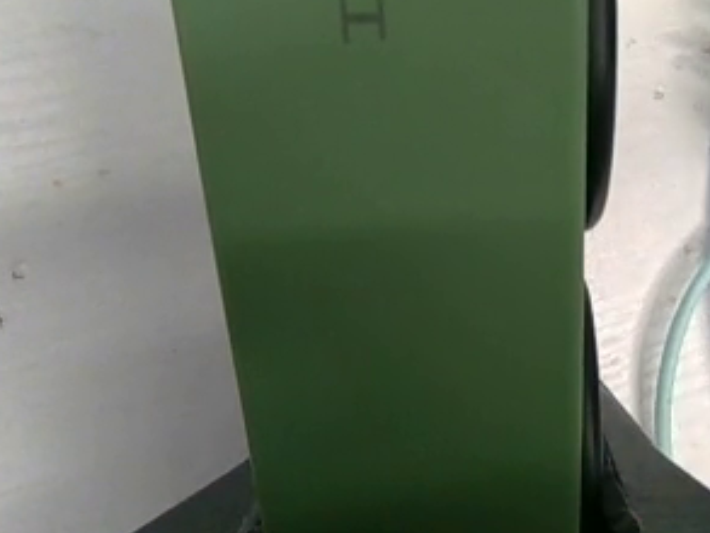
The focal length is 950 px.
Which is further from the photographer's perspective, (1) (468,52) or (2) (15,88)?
(2) (15,88)

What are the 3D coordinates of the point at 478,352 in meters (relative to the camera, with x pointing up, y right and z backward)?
(-0.007, 0.010, -0.075)

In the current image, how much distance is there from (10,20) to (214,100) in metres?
0.090

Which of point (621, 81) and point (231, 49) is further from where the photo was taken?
point (621, 81)

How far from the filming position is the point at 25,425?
0.148 metres

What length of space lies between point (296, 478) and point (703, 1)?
138 millimetres

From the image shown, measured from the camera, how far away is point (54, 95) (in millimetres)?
146

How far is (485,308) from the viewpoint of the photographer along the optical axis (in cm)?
7.3

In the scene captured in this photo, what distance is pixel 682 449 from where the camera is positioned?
17.9cm

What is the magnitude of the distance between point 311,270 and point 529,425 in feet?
0.074

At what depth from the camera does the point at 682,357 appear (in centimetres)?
17.8

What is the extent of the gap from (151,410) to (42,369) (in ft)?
0.055

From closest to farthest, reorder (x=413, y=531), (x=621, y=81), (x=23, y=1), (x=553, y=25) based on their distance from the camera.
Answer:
(x=553, y=25) < (x=413, y=531) < (x=23, y=1) < (x=621, y=81)

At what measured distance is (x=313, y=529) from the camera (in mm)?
84

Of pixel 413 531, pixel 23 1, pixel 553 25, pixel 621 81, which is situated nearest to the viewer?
pixel 553 25

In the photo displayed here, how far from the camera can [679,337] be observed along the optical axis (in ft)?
0.576

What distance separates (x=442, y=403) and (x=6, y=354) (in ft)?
0.294

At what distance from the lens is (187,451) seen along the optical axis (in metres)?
0.154

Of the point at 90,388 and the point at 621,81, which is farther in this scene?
the point at 621,81

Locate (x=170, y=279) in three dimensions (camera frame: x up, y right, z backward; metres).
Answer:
(-0.002, -0.027, -0.152)

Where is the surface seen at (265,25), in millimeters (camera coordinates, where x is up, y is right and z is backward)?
(16, -6, -64)

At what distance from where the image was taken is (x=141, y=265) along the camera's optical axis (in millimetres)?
151

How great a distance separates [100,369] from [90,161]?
0.102ft
